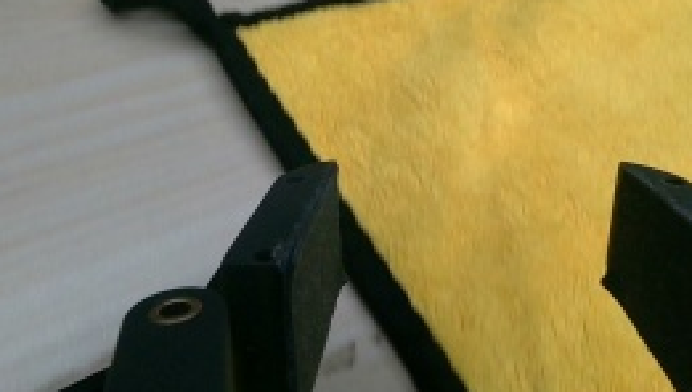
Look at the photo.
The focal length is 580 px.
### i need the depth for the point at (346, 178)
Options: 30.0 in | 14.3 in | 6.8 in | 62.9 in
6.8 in

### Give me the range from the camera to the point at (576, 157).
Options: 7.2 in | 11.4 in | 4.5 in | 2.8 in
7.2 in

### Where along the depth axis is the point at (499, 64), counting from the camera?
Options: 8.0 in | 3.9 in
8.0 in

